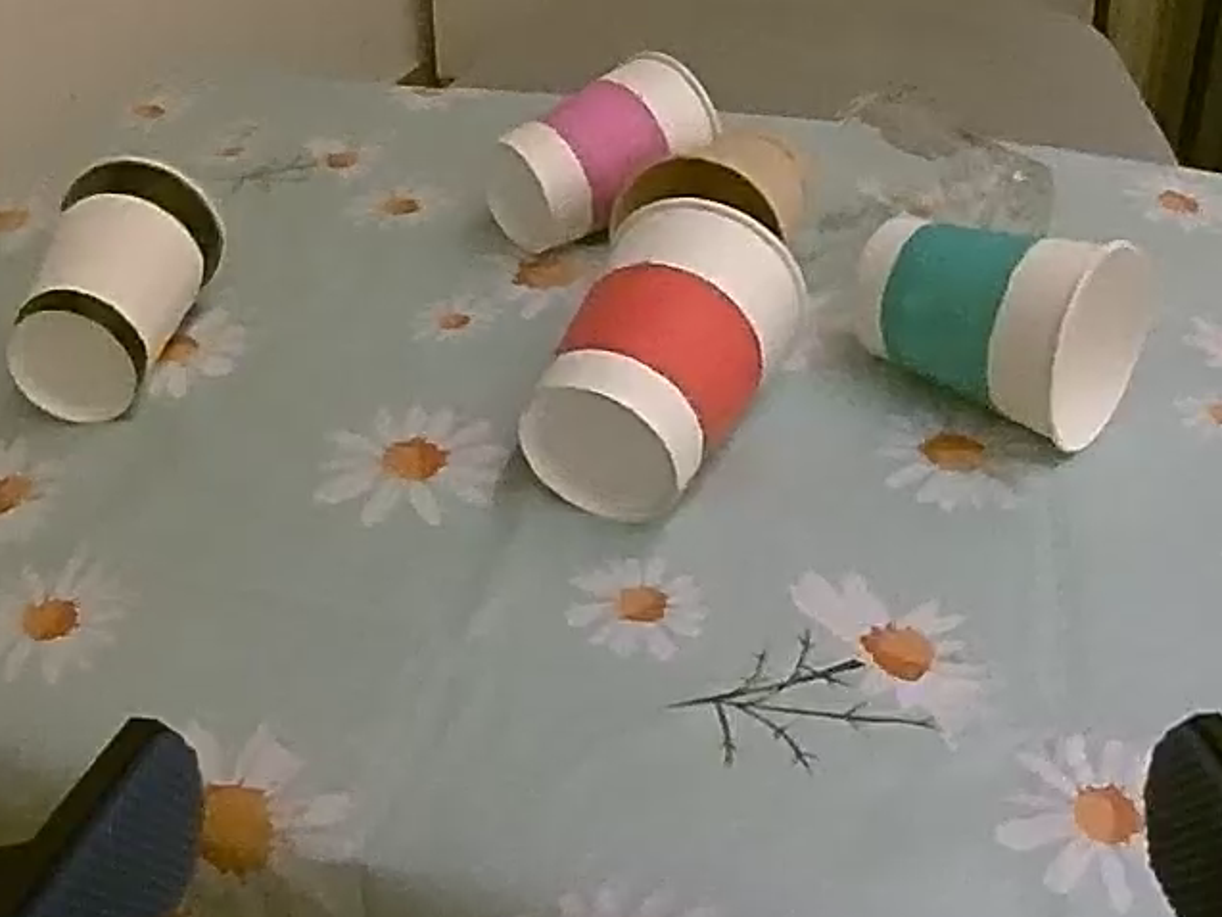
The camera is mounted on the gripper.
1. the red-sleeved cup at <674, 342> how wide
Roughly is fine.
roughly 2in
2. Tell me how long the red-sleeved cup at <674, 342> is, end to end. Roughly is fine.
Best guess, 4in.
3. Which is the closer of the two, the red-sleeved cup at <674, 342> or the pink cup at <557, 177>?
I'd say the red-sleeved cup.
